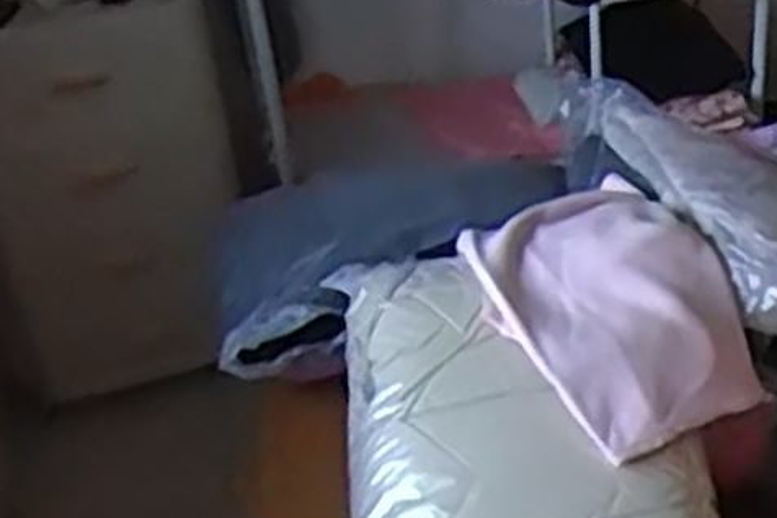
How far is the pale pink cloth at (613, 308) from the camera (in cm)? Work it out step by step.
Endpoints: (564, 196), (727, 477)
Real size ~ 32.3 cm
Apparent size = sqrt((727 - 564)**2 + (477 - 196)**2) = 325 px
Focal length ~ 1250 px
Distance = focal length * real size / apparent size = 1250 * 32.3 / 325 = 124.2 cm
